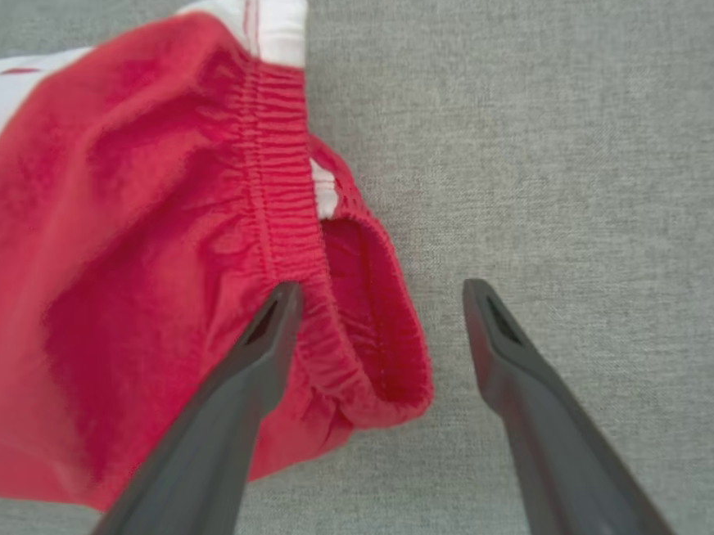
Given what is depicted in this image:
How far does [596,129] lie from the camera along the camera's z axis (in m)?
0.134

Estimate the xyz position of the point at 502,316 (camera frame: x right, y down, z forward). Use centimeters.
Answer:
(3.3, 1.1, 9.1)

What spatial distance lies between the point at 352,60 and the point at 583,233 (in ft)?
0.330

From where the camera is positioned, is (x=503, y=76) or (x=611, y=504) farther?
(x=503, y=76)

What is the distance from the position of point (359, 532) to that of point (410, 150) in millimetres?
137

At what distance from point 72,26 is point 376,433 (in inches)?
7.71

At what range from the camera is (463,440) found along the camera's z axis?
138mm

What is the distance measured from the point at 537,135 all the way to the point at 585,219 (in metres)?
0.033

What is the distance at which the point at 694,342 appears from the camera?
130 mm

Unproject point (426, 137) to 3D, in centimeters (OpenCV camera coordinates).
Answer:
(2.4, -4.5, 13.9)

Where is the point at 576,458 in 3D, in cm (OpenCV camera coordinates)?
(3.4, 3.0, 6.1)

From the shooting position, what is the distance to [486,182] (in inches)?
5.37

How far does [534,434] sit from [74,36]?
0.205 m

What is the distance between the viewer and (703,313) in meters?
0.130

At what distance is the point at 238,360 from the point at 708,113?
0.168m

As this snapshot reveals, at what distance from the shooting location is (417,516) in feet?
0.462

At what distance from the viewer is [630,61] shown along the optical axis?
0.134 metres

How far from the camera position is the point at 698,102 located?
0.131 metres

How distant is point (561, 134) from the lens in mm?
135
